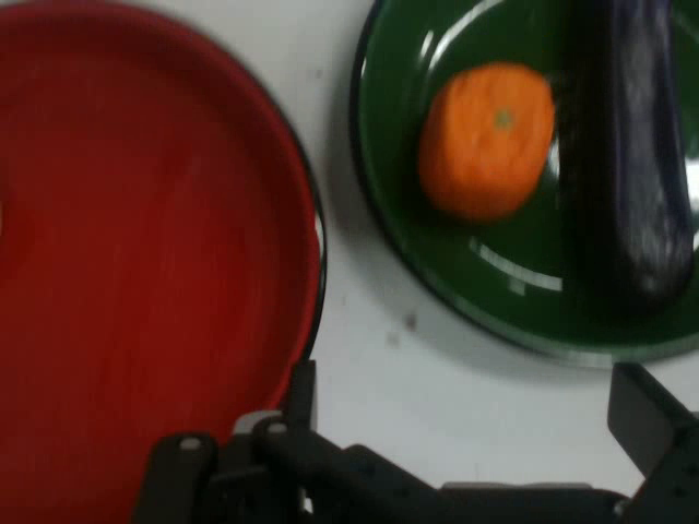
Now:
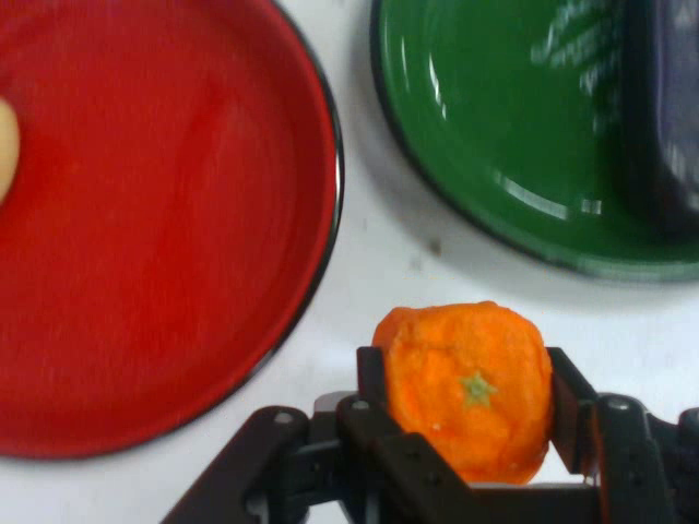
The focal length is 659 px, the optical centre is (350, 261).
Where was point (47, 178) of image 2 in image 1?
[27, 254]
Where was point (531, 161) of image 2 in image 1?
[500, 242]
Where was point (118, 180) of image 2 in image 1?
[100, 257]
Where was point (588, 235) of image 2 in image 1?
[553, 315]
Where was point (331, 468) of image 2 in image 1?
moved
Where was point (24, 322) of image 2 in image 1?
[4, 399]
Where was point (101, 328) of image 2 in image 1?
[82, 404]
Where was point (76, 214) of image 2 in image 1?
[58, 290]
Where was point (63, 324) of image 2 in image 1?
[44, 401]
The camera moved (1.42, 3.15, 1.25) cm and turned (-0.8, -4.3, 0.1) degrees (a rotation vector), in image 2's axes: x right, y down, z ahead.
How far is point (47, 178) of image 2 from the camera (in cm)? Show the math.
Match in image 1: (27, 254)
Lens distortion: small
Without the rotation = (27, 254) rotated by (0.8, 4.3, -0.1) degrees = (86, 246)
Disparity in y = 246 - 178 = 68 px
Pixels from centre = 246 - 261 = -15 px
Depth = (focal length * move down - pixels from centre * move ahead) / disparity = (659 * 3.15 - (-15) * 1.25) / 68 = (2075.85 - (-18.75)) / 68 = 2094.6 / 68 = 30.8 cm
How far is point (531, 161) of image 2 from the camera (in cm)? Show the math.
Match in image 1: (500, 242)
Lens distortion: small
Without the rotation = (500, 242) rotated by (0.8, 4.3, -0.1) degrees = (553, 232)
Disparity in y = 232 - 161 = 71 px
Pixels from centre = 232 - 261 = -29 px
Depth = (focal length * move down - pixels from centre * move ahead) / disparity = (659 * 3.15 - (-29) * 1.25) / 71 = (2075.85 - (-36.25)) / 71 = 2112.1 / 71 = 29.7 cm
